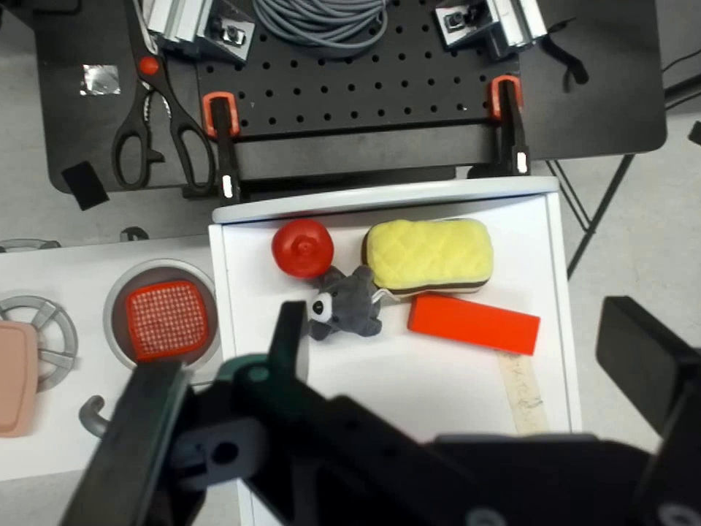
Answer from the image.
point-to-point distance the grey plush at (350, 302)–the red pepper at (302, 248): 1.8in.
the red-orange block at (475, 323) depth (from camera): 14.9in.
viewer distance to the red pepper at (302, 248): 13.2in.
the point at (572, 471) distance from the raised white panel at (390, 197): 10.2in.
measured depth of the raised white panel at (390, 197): 13.2in.
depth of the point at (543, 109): 21.2in.
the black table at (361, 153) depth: 20.3in.
